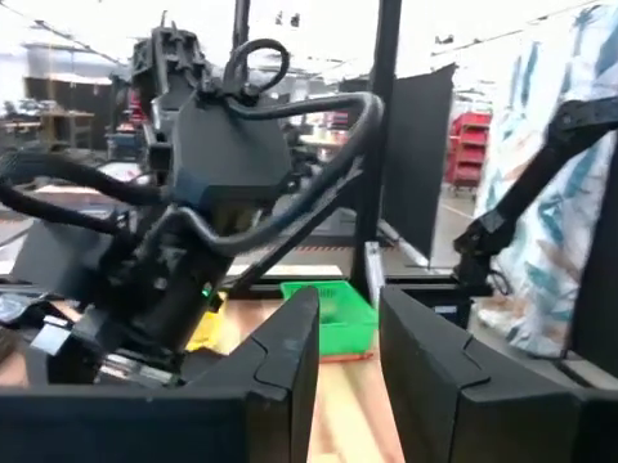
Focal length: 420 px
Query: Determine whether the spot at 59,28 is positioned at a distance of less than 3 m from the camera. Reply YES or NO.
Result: NO
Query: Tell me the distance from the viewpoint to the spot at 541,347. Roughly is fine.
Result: 1.9 m
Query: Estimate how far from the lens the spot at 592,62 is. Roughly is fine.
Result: 1.7 m
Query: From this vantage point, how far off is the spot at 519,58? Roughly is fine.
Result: 2.1 m
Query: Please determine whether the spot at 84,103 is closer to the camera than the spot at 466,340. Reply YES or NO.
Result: NO
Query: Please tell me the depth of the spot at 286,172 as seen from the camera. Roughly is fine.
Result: 0.2 m
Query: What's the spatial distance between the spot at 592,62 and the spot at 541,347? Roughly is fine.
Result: 1.2 m
